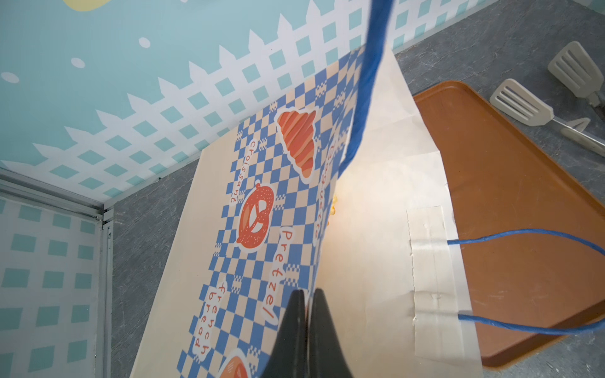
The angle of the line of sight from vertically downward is 26 deg.
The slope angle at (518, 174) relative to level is 1 deg.
